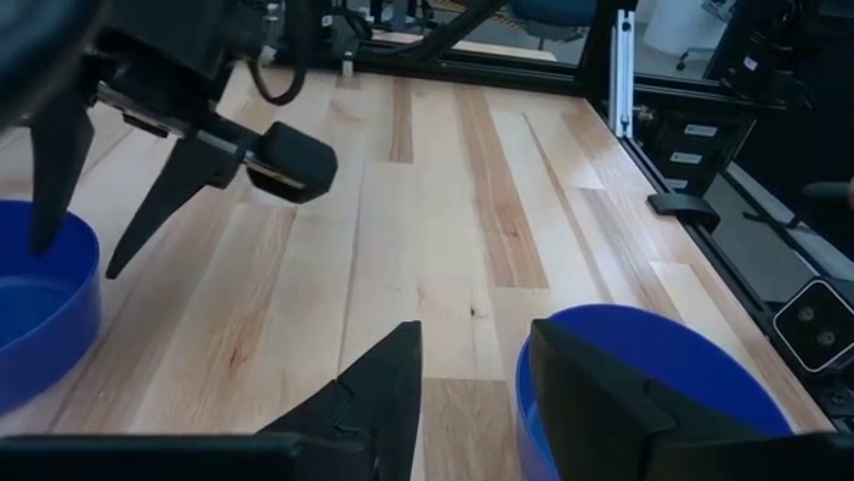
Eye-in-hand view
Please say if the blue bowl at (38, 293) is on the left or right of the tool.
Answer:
left
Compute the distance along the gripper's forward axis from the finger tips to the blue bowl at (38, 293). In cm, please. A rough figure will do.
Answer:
14
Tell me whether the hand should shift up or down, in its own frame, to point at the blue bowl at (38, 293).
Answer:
down
